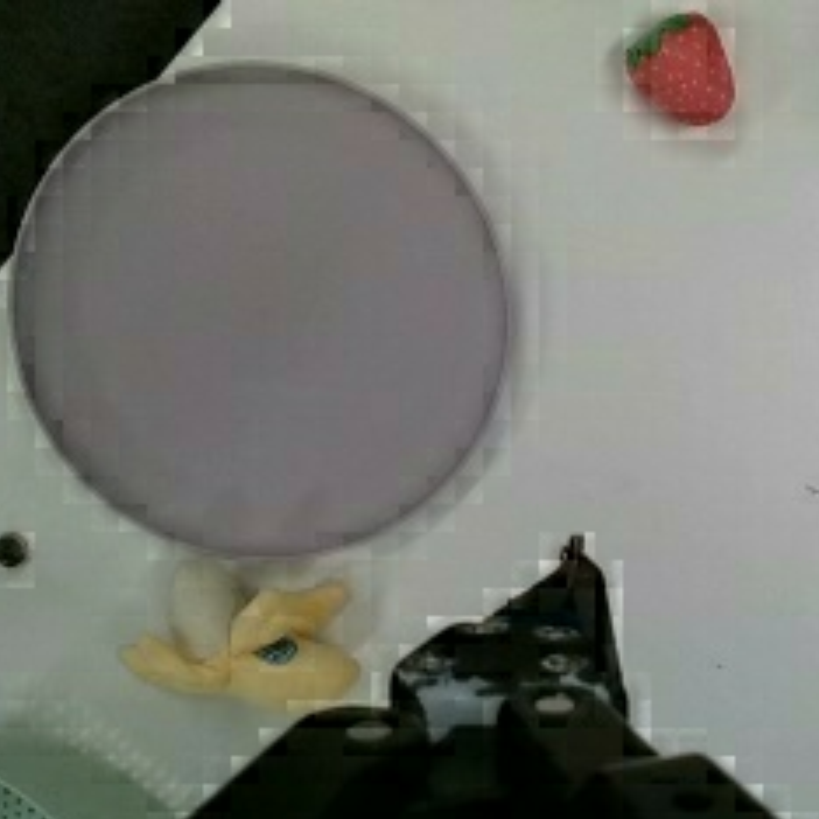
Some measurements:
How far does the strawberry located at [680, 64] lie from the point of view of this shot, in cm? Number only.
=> 49.6
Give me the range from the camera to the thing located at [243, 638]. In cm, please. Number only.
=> 49.5
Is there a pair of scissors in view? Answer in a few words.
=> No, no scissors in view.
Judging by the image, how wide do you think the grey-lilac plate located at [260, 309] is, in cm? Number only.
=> 22.0
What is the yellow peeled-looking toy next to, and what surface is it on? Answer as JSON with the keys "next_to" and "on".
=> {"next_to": "round grey plate", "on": "white table"}
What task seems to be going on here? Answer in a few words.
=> Probably picking and placing toy food
